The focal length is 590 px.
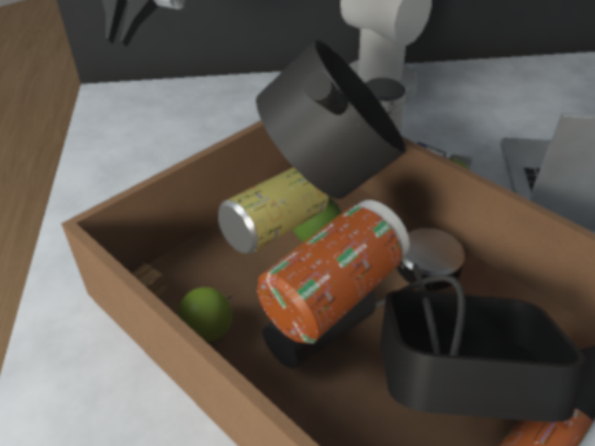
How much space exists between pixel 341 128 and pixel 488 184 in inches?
8.19

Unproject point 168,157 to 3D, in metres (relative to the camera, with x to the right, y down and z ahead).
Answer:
(-0.206, -0.106, 0.953)

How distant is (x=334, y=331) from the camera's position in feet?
2.081

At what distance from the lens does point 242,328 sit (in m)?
0.697

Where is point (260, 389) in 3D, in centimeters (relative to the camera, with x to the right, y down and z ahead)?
(-3.9, 17.7, 63.8)

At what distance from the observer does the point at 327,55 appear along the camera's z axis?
732mm

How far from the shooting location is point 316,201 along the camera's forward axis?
2.289ft

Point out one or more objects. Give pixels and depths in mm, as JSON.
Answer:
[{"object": "bin", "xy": [476, 376], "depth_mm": 484}, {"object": "pot", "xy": [324, 135], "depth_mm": 632}, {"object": "can", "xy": [270, 210], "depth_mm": 655}]

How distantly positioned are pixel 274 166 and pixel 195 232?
0.494ft

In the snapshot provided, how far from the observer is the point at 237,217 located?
2.133ft

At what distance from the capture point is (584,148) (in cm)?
70.2

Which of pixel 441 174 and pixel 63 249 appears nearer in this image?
pixel 441 174

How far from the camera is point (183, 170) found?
73.9 centimetres

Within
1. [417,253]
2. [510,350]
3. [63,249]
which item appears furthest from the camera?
[63,249]

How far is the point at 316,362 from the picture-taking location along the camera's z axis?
66.0 cm

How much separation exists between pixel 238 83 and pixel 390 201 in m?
0.442

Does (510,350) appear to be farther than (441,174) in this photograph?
No

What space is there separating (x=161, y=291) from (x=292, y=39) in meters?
0.633
